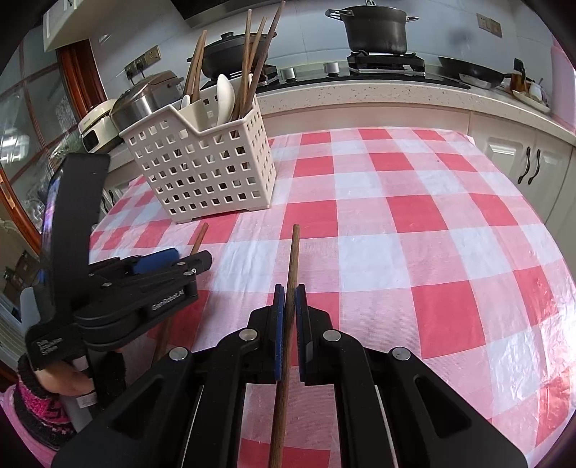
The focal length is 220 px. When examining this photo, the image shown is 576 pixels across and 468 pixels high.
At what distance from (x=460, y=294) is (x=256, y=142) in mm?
236

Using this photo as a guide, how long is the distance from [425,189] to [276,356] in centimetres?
24.8

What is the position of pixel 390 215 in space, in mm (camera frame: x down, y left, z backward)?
(-23, -101, -207)

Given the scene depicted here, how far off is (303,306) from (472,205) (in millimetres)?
236

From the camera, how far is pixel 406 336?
0.126 meters

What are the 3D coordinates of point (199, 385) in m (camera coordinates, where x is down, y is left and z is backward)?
(0.052, 0.032, -0.061)

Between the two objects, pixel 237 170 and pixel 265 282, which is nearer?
pixel 265 282

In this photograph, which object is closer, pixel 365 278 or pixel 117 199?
pixel 365 278

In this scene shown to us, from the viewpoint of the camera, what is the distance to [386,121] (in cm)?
37.4

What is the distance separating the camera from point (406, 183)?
240 mm

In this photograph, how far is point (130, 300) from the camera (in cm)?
9.1

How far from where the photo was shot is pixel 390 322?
0.446 feet

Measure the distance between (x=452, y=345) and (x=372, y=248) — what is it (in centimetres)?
10.7

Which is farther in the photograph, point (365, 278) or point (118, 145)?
point (118, 145)

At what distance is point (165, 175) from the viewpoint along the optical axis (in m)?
0.225

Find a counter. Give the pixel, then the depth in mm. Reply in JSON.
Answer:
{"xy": [396, 94], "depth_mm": 319}

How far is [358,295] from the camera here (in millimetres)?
157

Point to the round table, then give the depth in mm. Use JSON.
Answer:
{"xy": [432, 252], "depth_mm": 166}

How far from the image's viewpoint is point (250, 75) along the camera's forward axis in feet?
0.652
